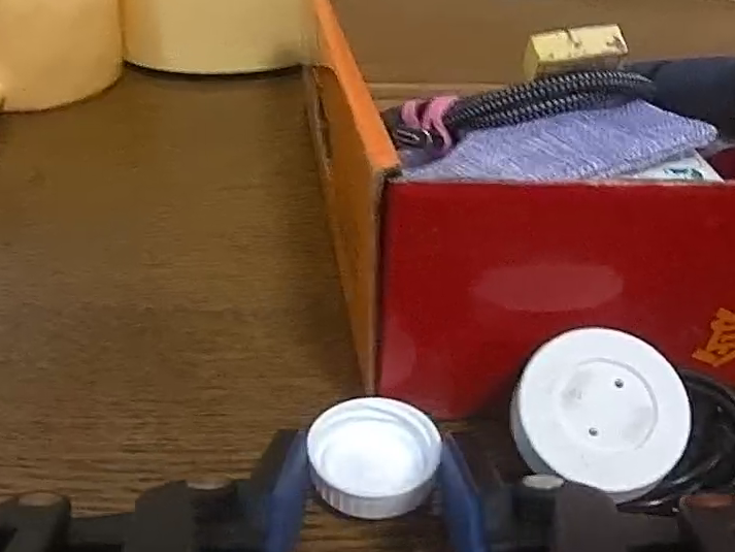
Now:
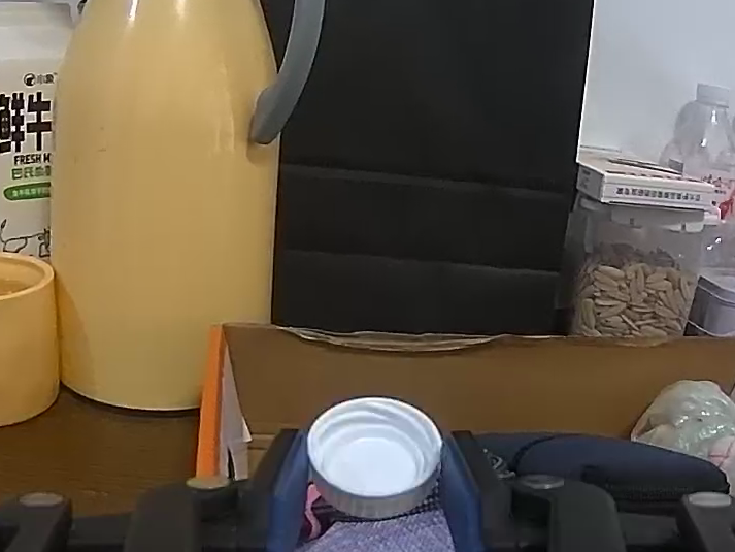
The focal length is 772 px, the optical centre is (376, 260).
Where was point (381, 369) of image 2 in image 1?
[484, 11]
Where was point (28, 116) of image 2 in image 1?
out of view
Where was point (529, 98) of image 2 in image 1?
out of view
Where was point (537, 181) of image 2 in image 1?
out of view
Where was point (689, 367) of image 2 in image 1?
out of view
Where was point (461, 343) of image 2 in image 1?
out of view
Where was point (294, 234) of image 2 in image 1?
out of view
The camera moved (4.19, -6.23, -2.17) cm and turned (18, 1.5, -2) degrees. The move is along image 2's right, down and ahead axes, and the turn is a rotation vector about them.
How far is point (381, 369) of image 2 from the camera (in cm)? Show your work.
Same point in image 1: (484, 11)
Lens distortion: too large to triangulate
Estimated depth ≈ 40.6 cm
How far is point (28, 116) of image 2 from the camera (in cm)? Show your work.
Same point in image 1: out of view, so can't triangulate
Estimated depth ≈ 46.9 cm
